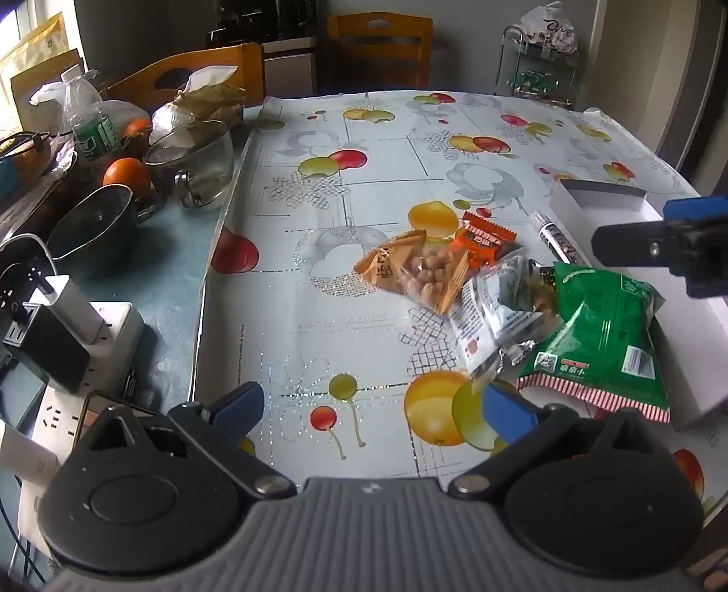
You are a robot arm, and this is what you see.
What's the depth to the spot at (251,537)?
4.3 centimeters
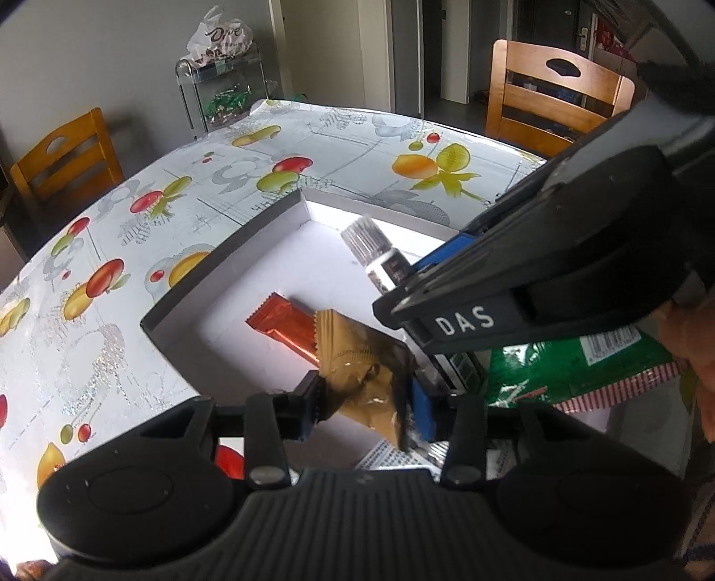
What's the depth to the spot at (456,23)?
226.2 centimeters
